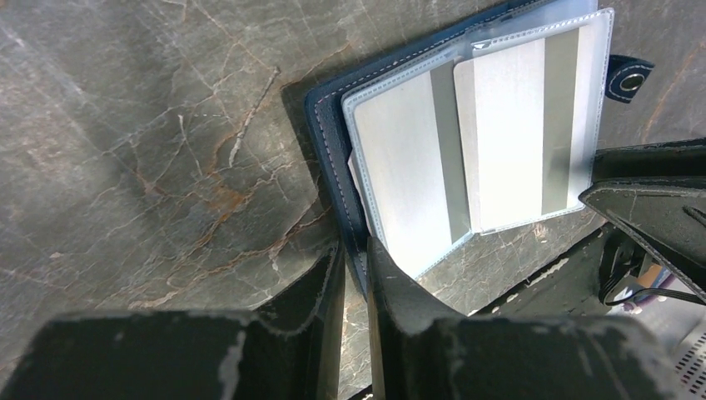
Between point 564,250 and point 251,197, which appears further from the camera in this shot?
point 564,250

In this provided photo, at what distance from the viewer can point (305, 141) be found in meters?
0.127

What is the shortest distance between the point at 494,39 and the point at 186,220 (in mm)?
129

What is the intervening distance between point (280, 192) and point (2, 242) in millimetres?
76

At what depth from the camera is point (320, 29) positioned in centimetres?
11.6

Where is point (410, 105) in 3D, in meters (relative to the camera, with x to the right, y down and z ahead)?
(0.019, -0.034, 0.130)

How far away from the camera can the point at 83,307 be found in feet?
0.362

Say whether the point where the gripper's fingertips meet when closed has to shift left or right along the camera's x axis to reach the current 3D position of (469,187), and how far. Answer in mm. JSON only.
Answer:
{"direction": "right", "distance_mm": 52}

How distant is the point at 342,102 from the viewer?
0.118 m

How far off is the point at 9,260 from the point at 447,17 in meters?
0.161

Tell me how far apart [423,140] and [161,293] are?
0.356ft

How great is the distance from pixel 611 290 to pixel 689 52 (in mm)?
196

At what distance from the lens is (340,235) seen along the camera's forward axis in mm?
148

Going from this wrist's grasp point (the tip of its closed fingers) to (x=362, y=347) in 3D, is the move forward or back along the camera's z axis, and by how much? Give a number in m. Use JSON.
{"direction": "forward", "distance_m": 0.036}

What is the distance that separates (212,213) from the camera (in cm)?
12.0

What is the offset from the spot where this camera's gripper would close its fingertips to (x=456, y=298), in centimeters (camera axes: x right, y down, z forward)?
(6.0, 3.9, 6.3)

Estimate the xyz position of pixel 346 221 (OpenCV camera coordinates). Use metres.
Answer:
(-0.005, 0.008, 0.140)

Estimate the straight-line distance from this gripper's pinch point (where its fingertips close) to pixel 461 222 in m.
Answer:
0.056

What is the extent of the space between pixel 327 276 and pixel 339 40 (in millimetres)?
77

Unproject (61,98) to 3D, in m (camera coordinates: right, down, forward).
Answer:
(-0.075, -0.026, 0.090)

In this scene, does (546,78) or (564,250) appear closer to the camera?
(546,78)

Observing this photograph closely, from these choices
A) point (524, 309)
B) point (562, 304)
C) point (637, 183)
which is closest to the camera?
point (637, 183)

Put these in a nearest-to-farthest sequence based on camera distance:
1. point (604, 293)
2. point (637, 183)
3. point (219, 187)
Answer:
1. point (219, 187)
2. point (637, 183)
3. point (604, 293)

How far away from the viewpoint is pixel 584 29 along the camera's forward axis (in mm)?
153

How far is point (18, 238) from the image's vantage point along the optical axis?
9.6cm

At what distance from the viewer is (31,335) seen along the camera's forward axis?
0.347 ft

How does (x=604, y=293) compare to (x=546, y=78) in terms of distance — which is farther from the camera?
(x=604, y=293)
